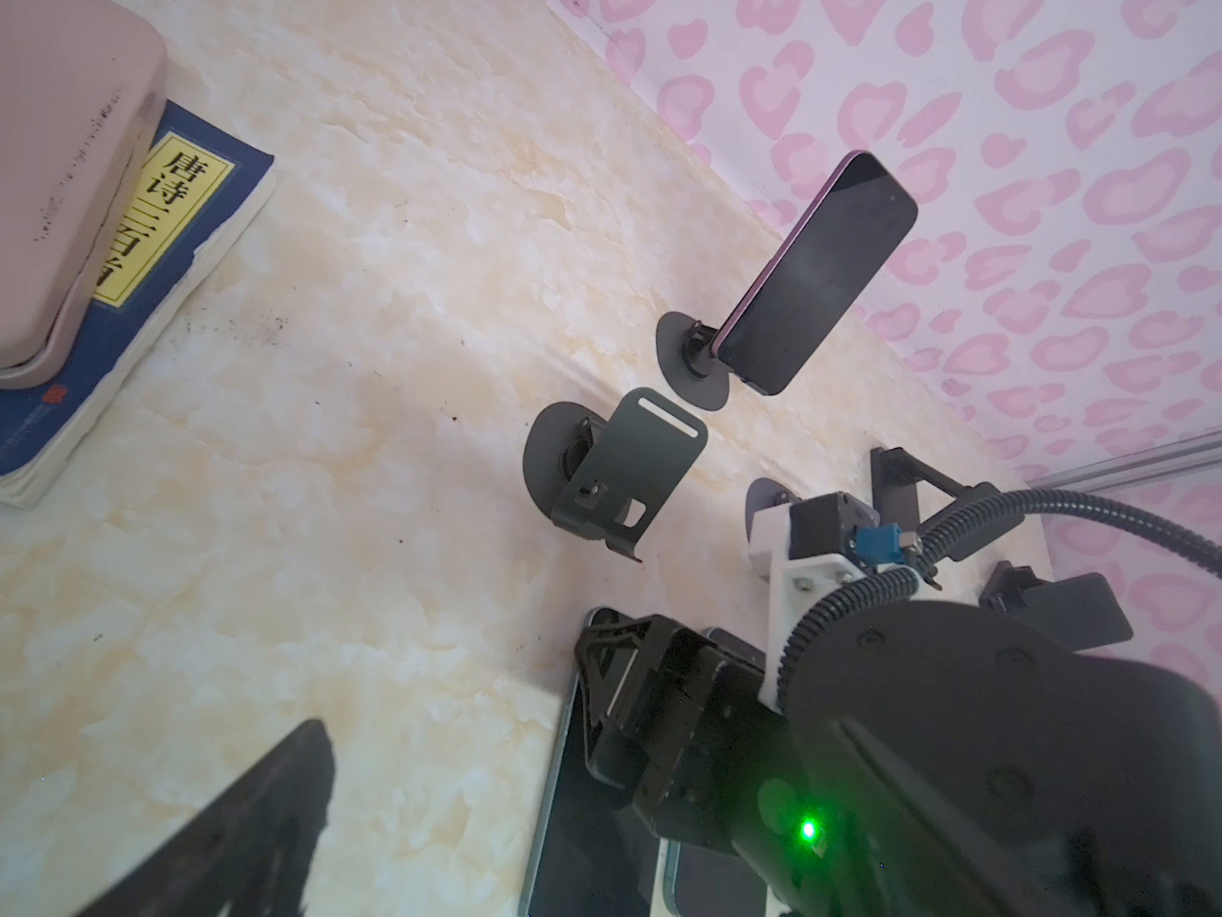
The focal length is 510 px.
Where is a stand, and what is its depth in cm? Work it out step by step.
Location: (600, 471)
Opposite edges: (566, 529), (644, 388)
Apparent size = √((644 − 566)² + (529 − 388)²) = 161 px
Actual size ≈ 8.2 cm
Distance = focal length × actual size ÷ apparent size = 510 × 8.2 ÷ 161 = 26.0 cm
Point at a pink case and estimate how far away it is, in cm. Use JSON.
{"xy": [8, 91], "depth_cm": 18.8}
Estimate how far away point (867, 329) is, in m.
0.646
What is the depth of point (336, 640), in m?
0.227
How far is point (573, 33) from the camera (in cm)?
49.3
